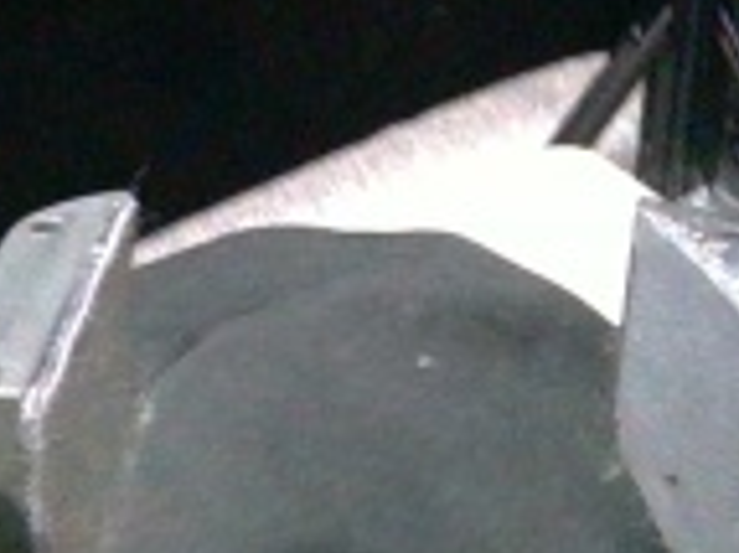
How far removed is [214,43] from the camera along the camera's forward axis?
121.6 cm

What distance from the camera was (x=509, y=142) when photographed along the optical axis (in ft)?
4.68

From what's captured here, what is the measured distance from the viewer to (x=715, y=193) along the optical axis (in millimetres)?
1562

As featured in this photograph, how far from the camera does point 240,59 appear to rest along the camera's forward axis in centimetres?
124.9

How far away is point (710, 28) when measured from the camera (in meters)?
1.41

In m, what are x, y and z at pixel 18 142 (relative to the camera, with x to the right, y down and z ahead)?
(-0.369, -0.141, 1.146)

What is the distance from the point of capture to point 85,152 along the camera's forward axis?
3.940 feet

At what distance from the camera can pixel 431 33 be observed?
138.3 cm

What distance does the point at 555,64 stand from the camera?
154.0 cm

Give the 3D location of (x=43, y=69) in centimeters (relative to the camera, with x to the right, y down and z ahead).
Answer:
(-33.4, -21.2, 111.8)

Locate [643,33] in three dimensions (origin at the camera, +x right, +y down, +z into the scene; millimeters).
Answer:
(342, -308, 1434)

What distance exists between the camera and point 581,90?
1.50 metres
